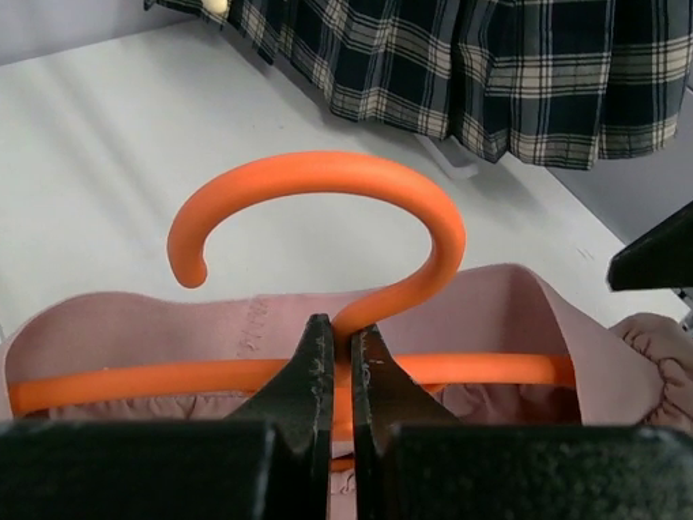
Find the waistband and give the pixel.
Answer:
(511, 323)

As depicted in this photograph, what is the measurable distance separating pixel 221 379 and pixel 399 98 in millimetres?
540

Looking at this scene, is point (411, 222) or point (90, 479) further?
point (411, 222)

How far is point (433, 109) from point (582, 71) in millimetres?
165

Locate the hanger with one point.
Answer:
(320, 180)

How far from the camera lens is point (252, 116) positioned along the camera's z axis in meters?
0.665

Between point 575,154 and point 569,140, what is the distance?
1.8 centimetres

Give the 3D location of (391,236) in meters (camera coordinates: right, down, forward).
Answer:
(0.052, -0.029, 0.611)

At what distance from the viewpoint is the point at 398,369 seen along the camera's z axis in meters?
0.102

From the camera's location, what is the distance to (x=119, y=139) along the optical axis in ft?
1.973

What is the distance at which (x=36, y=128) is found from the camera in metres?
0.585

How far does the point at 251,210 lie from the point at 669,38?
0.430 m

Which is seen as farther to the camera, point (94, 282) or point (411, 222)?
point (411, 222)

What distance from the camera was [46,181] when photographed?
552 millimetres

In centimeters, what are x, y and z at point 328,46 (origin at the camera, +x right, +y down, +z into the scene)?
(-2.0, -24.6, 61.1)

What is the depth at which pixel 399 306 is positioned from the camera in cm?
12.1

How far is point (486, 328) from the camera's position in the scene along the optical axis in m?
0.192

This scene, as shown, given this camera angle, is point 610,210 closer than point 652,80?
No

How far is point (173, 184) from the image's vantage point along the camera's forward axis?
58.5cm
